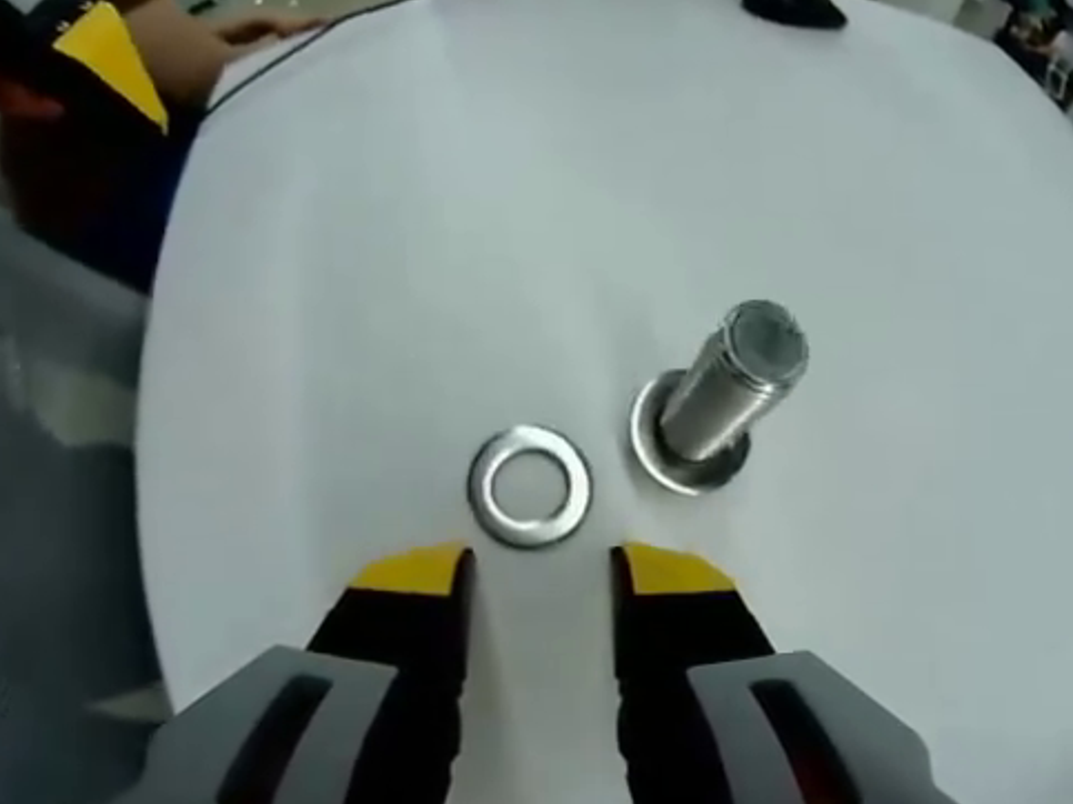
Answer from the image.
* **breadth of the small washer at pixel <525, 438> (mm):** 35
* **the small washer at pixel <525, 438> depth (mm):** 139
